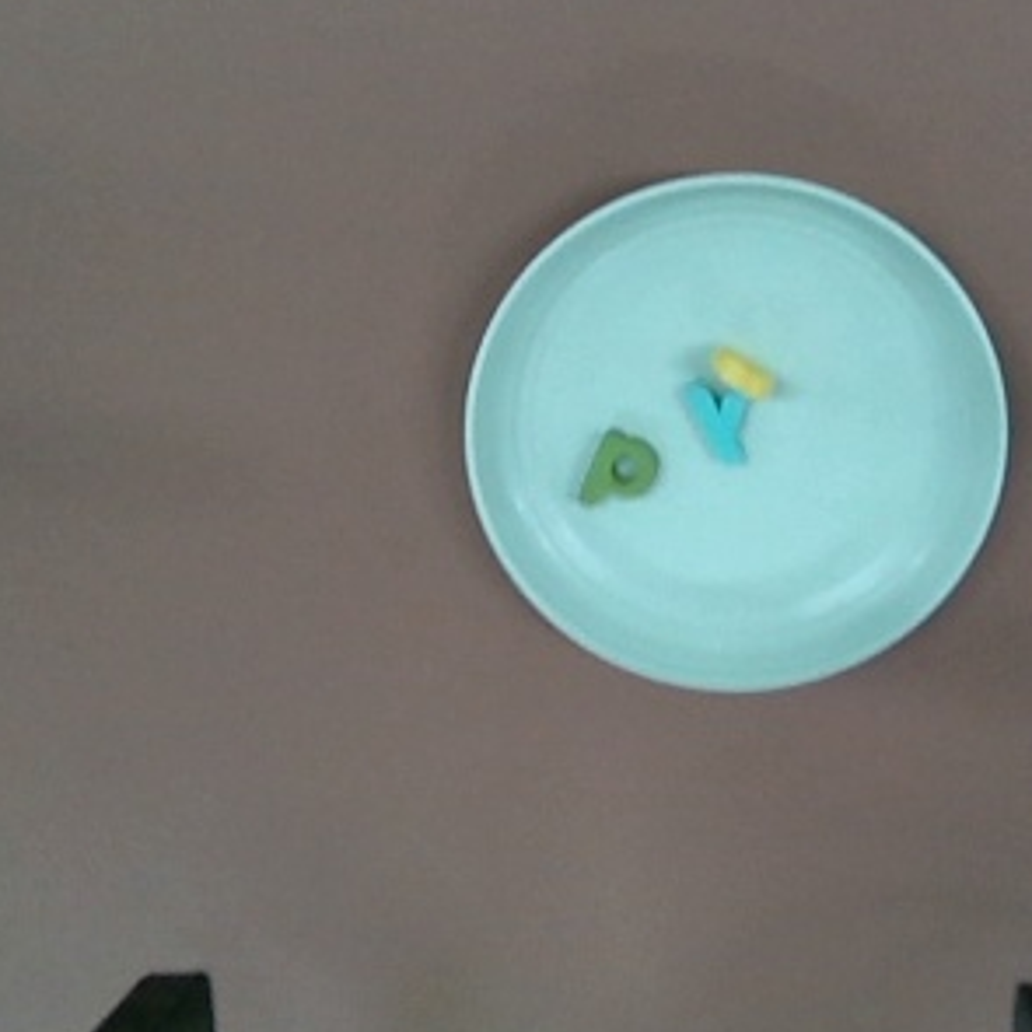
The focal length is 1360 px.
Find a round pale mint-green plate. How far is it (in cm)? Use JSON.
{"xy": [771, 568], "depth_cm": 53.6}
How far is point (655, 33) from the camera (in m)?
0.466
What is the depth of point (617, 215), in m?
0.468
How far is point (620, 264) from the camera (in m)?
0.486
